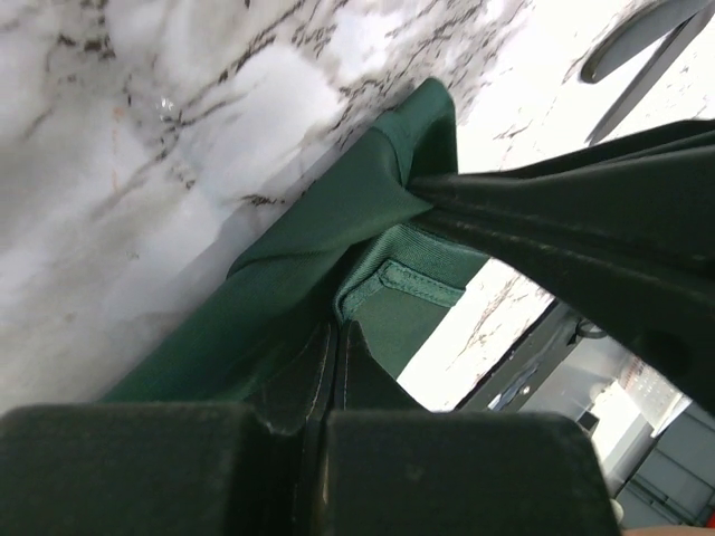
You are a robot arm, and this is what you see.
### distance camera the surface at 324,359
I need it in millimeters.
104 mm.

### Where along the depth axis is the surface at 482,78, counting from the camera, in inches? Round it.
6 in.

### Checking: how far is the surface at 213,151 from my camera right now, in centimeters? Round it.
10 cm.

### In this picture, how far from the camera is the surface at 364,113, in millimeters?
129 mm.

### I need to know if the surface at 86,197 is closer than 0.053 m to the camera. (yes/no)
No.

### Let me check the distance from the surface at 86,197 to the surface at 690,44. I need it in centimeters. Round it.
35 cm.

